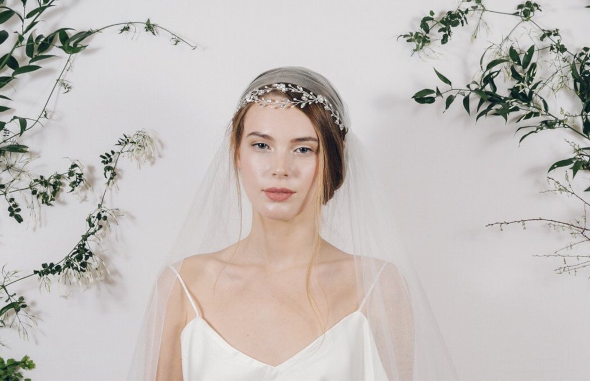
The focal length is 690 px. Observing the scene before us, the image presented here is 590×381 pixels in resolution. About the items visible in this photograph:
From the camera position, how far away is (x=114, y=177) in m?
2.64

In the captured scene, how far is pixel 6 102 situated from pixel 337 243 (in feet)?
4.63

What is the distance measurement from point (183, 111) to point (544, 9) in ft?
4.69

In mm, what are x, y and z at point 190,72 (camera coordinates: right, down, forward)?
(-399, -451, 2645)

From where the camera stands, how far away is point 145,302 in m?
2.67

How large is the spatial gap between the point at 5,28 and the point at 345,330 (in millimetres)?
1794

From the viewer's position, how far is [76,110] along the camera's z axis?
2658mm

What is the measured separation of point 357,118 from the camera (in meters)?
2.61

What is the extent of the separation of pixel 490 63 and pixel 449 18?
231 mm

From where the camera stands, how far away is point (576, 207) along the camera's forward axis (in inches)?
103

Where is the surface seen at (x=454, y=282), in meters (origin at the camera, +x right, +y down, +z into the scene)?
(0.60, 0.35, 2.62)

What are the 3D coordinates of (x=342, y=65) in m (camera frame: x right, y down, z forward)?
(0.18, -0.47, 2.62)

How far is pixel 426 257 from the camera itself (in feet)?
8.63

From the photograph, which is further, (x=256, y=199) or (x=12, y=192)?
(x=12, y=192)

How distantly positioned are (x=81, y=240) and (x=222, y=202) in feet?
2.74

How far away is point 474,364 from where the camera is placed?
261 centimetres

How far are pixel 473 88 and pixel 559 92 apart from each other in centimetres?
33

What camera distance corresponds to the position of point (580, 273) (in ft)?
8.61

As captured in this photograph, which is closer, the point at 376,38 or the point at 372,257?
the point at 372,257

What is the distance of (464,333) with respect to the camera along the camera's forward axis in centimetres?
262
